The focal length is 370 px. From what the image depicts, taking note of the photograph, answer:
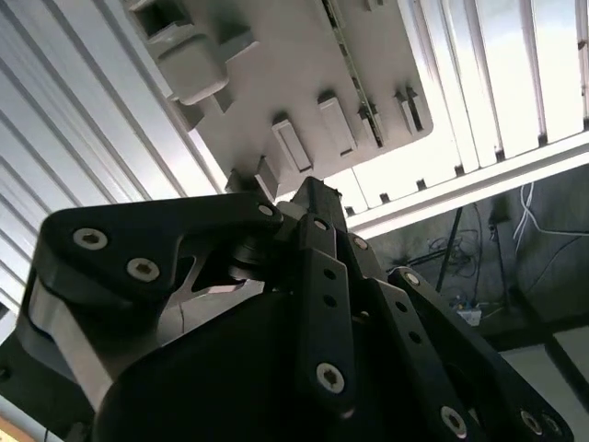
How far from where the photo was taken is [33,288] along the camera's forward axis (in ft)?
0.255

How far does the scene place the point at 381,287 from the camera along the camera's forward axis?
102 mm

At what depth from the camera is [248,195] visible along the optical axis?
11.8 cm

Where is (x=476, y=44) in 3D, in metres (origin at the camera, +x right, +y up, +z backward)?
(0.157, 0.148, -0.309)

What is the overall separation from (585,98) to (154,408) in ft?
1.390

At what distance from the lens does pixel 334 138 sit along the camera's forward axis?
34.3 cm

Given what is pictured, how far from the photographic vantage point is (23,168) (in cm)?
39.2

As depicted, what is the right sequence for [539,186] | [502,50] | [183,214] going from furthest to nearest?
[539,186]
[502,50]
[183,214]

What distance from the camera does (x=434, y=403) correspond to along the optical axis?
68 mm

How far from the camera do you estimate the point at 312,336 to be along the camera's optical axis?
0.237ft

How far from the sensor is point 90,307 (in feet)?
0.232

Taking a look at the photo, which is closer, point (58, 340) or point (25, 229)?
point (58, 340)

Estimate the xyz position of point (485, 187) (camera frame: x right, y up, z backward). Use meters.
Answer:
(0.201, 0.032, -0.378)

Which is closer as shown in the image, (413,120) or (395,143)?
(413,120)

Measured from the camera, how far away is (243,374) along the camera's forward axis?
6.7 centimetres

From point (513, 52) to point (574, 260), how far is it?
149.2 centimetres

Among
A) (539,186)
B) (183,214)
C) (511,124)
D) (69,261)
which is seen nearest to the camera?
(69,261)

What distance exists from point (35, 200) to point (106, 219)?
16.49 inches

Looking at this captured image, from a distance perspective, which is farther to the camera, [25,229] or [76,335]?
[25,229]

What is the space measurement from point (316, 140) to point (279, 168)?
1.86 inches

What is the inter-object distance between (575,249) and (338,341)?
1727mm

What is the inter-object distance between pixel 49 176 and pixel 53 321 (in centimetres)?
39.4

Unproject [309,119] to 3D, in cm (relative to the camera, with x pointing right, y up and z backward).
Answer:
(1.6, 9.3, -34.3)
